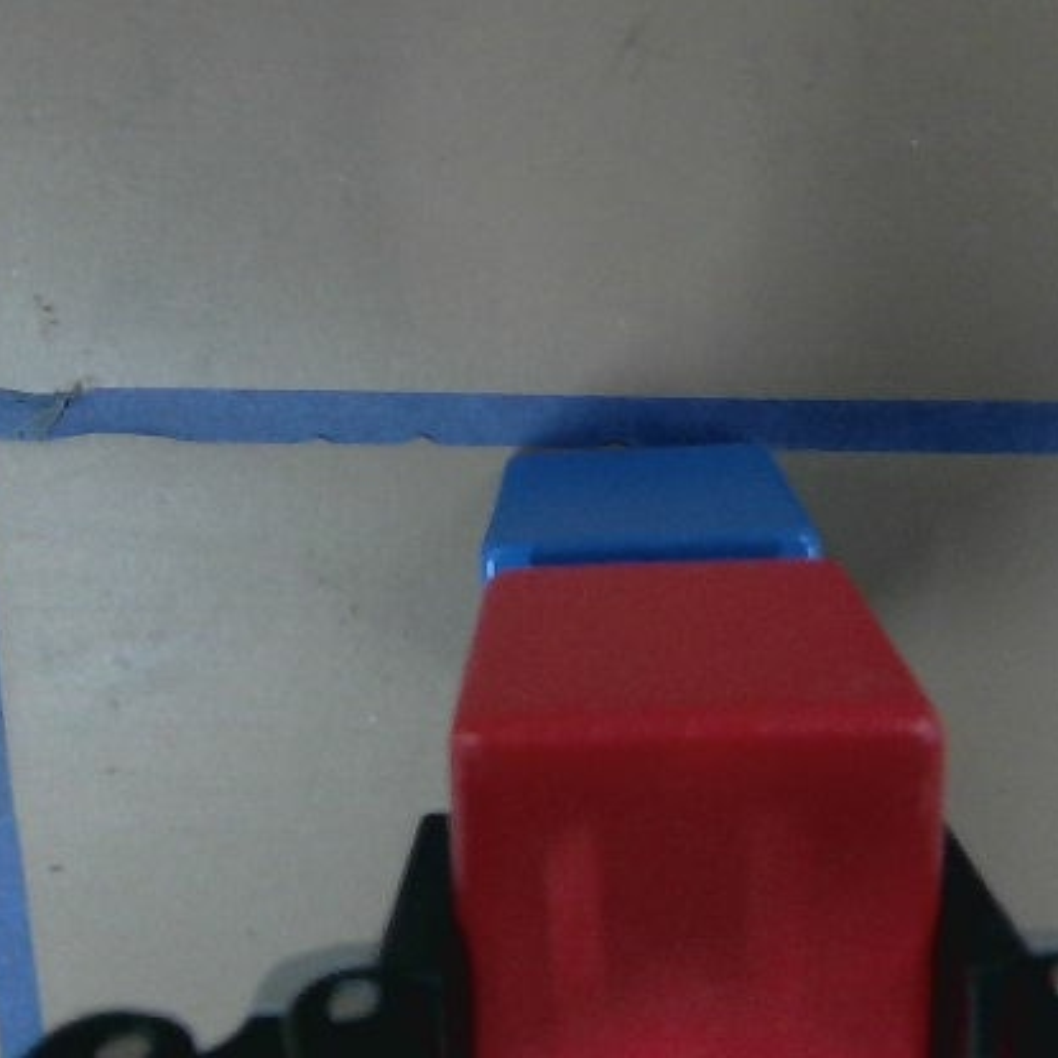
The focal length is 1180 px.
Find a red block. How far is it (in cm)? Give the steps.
Location: (699, 745)
Endpoints: (455, 809), (939, 809)
Apparent span = 939 - 455 = 484 px
Physical span: about 4.9 cm
Distance from the camera = focal length * physical span / apparent span = 1180 * 4.9 / 484 = 11.9 cm
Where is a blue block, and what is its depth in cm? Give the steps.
Location: (671, 503)
Endpoints: (492, 517), (792, 496)
Apparent span = sqrt((792 - 492)^2 + (517 - 496)^2) = 301 px
Physical span: about 4.7 cm
Distance from the camera = focal length * physical span / apparent span = 1180 * 4.7 / 301 = 18.4 cm
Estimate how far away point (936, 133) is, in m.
0.204
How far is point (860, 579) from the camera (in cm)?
22.4
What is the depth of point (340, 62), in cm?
20.0
